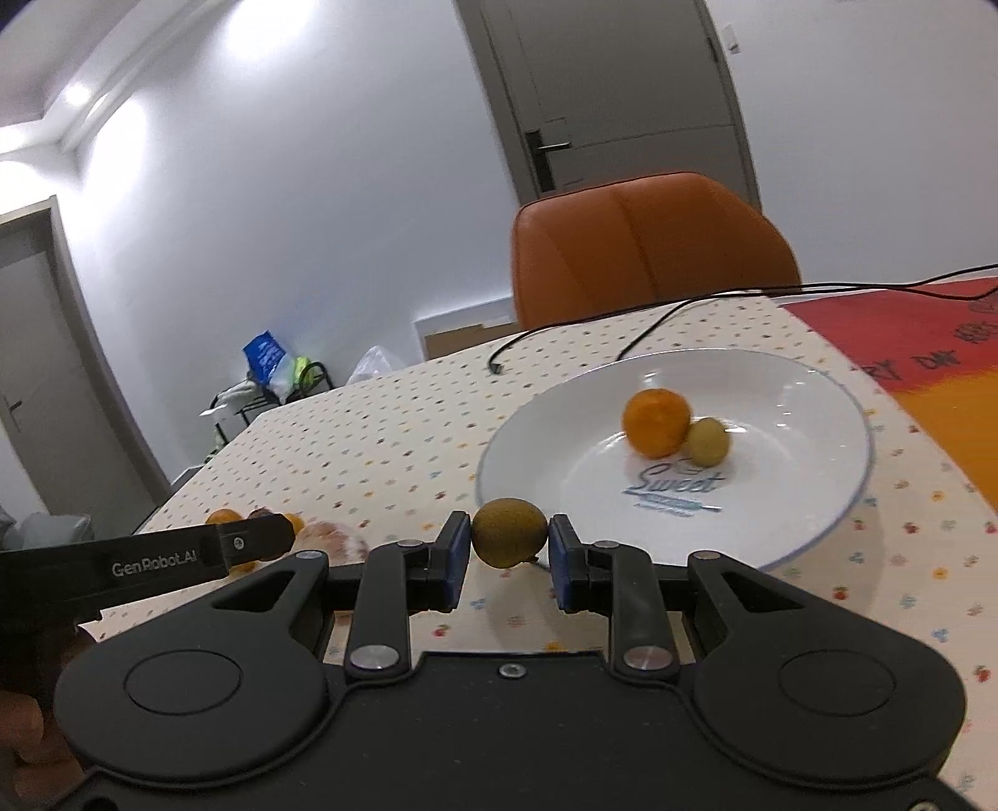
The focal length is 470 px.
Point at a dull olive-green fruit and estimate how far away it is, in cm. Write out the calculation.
Pixel: (509, 540)
Edges: (509, 498), (509, 568)
Size in the image = 568 − 498 = 70 px
True size ≈ 2.1 cm
Depth = focal length × true size / size in the image = 470 × 2.1 / 70 = 14.1 cm
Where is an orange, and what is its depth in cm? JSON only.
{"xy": [657, 422], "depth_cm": 25.3}
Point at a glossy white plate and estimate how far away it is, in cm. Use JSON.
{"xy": [811, 500], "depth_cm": 18.4}
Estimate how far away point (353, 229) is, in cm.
166.3
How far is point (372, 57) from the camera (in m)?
1.331
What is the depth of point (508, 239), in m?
1.638
